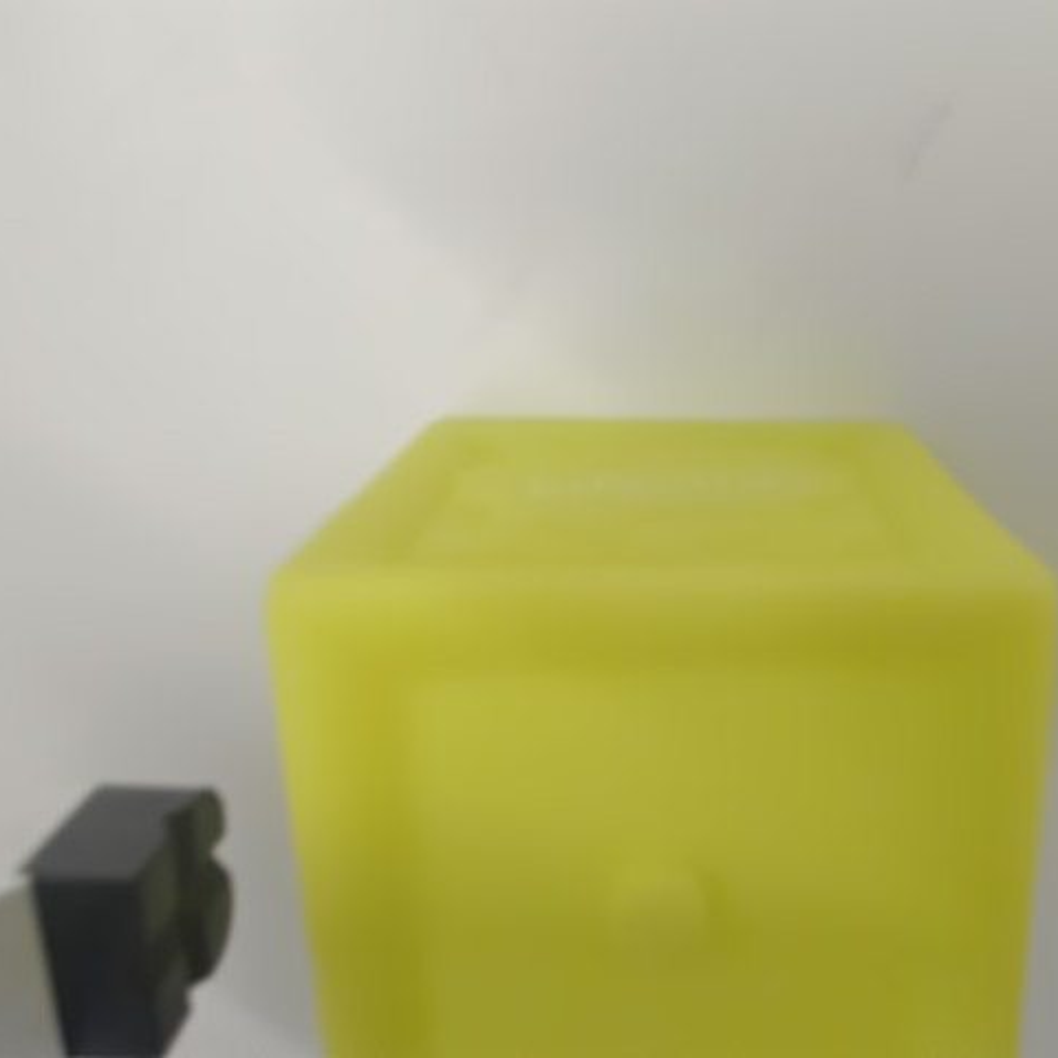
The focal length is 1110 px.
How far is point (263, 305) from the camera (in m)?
0.125
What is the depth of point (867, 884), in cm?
8.5
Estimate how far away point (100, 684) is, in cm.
13.8
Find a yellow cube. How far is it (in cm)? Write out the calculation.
Location: (664, 710)
Opposite edges: (283, 739), (1045, 739)
Size in pixels = 1045 - 283 = 762 px
Real size ~ 5.5 cm
Depth = focal length * real size / size in pixels = 1110 * 5.5 / 762 = 8.0 cm
